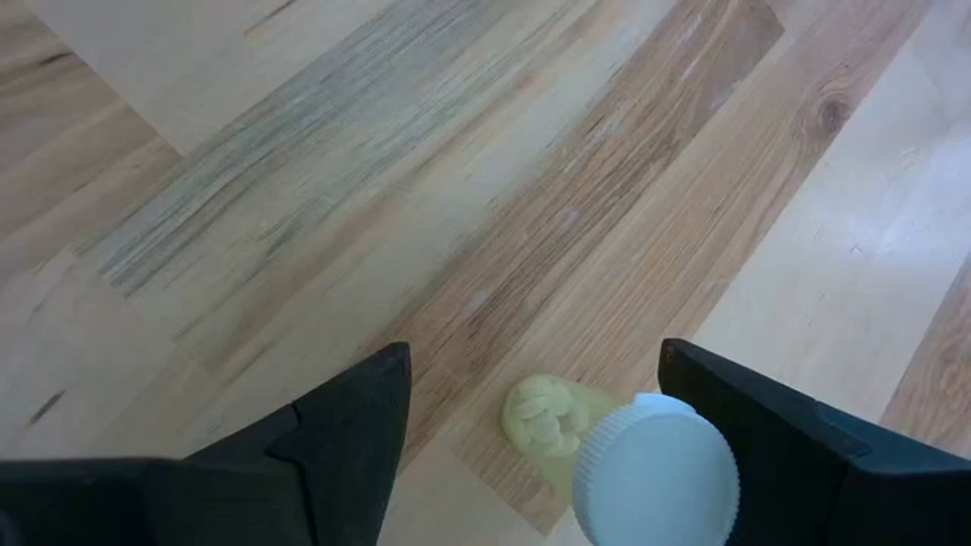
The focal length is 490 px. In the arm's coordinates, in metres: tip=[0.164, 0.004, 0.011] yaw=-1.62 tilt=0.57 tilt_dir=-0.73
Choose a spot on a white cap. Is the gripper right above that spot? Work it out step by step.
White cap: at (654, 470)
Going straight down, the gripper lands at: (494, 356)
Error right in the picture ≈ -0.005 m (as if seen from straight overhead; perspective puts the point's pixel right of the landing spot)
Error up in the picture ≈ -0.011 m
Picture right, in the arm's axes = (cos(yaw), sin(yaw)) = (cos(-1.62), sin(-1.62)) = (-0.049, -0.999)
Picture up, in the arm's axes = (-sin(yaw), cos(yaw)) = (0.999, -0.049)
Move = error right × picture right + error up × picture up = -0.005 × (-0.049, -0.999) + (-0.011) × (0.999, -0.049) = (-0.011, 0.006) m
New position = tip + move = (0.164, 0.004) + (-0.011, 0.006) = (0.153, 0.010) m
Length of the move = √((-0.011)² + 0.006²) = 0.013 m
Lined up (within 0.02 m)? 0.013 < 0.02, so yes
